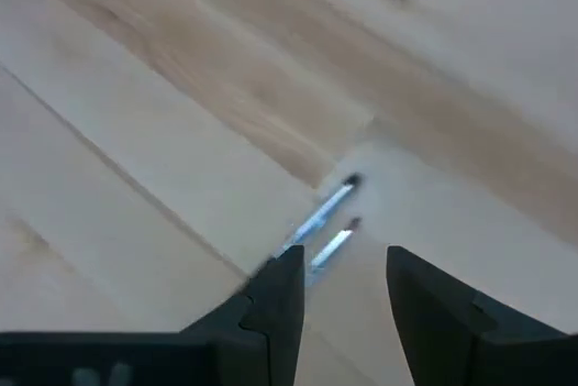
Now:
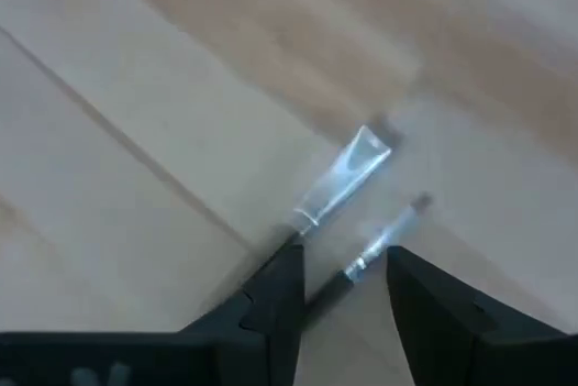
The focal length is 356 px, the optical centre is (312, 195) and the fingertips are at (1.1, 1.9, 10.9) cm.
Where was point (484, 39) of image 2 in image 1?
[421, 92]
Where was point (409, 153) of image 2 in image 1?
[367, 190]
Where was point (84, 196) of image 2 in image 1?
[99, 225]
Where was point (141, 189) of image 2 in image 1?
[147, 220]
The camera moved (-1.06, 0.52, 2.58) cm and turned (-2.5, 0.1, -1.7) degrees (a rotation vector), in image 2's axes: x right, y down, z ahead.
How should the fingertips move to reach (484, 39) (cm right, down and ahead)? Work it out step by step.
Match in image 1: (421, 92)
Lens distortion: small
Corrected for the turn = (421, 92) rotated by (2.5, -0.1, 1.7) degrees = (425, 78)
Parallax in x = 425 - 484 = -59 px
Pixels from centre = 425 - 312 = 113 px
Depth = (focal length · move right - pixels from centre · move ahead) / parallax = (356 · (-1.06) - 113 · 2.58) / (-59) = (-377.36 - 291.54) / (-59) = -668.9 / (-59) = 11.3 cm
Right of the camera = (x - centre x) · depth / focal length = (484 - 312) · 11.3 / 356 = 5.5 cm
Down from the camera = (y - centre y) · depth / focal length = (39 - 195) · 11.3 / 356 = -5.0 cm
Offset = (right, down, depth) - fingertips = (5.5, -5.0, 11.3) - (1.1, 1.9, 10.9) = (4.4, -6.9, 0.4) cm
Would closing now pinch that exact spot? no
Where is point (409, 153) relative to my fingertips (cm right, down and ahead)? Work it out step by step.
Match in image 1: (367, 190)
Lens distortion: small
Corrected for the turn = (367, 190) rotated by (2.5, -0.1, 1.7) degrees = (367, 176)
Parallax in x = 367 - 409 = -42 px
Pixels from centre = 367 - 312 = 55 px
Depth = (focal length · move right - pixels from centre · move ahead) / parallax = (356 · (-1.06) - 55 · 2.58) / (-42) = (-377.36 - 141.9) / (-42) = -519.26 / (-42) = 12.4 cm
Right of the camera = (x - centre x) · depth / focal length = (409 - 312) · 12.4 / 356 = 3.4 cm
Down from the camera = (y - centre y) · depth / focal length = (153 - 195) · 12.4 / 356 = -1.5 cm
Offset = (right, down, depth) - fingertips = (3.4, -1.5, 12.4) - (1.1, 1.9, 10.9) = (2.3, -3.4, 1.5) cm
Would closing now pinch that exact spot? no
